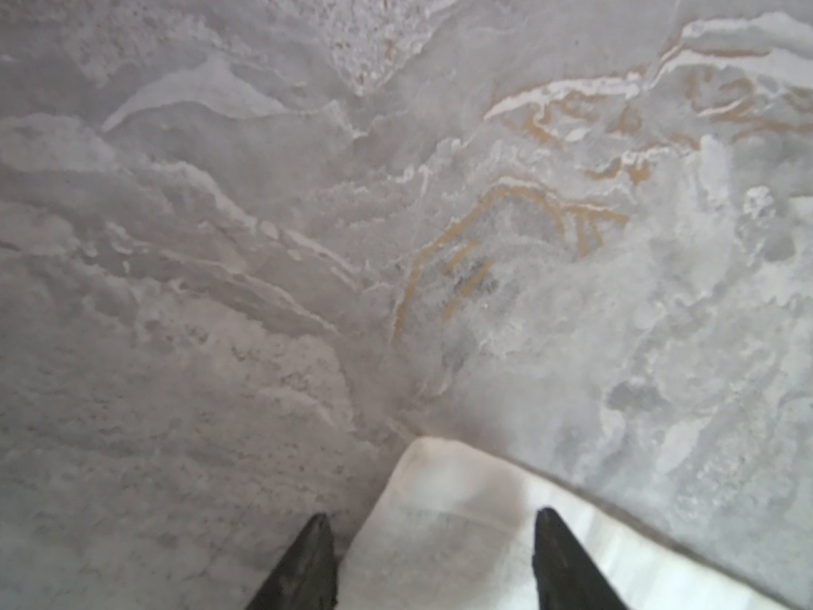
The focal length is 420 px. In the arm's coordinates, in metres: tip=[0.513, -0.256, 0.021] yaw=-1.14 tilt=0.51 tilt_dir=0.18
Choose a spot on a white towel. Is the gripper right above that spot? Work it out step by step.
White towel: at (435, 584)
Going straight down, the gripper lands at: (427, 524)
Gap right in the image ~ 0.002 m
Gap up in the image ~ -0.014 m
Image right, in the arm's axes = (cos(yaw), sin(yaw)) = (cos(-1.14), sin(-1.14)) = (0.418, -0.909)
Image up, in the arm's axes = (-sin(yaw), cos(yaw)) = (0.909, 0.418)
Move = gap right * image right + gap up * image up = 0.002 * (0.418, -0.909) + (-0.014) * (0.909, 0.418) = (-0.012, -0.008) m
Target = tip + move = (0.513, -0.256) + (-0.012, -0.008) = (0.501, -0.264) m
Distance to move = sqrt((-0.012)**2 + (-0.008)**2) = 0.014 m
Lined up (within 0.02 m)? 0.014 < 0.02, so yes
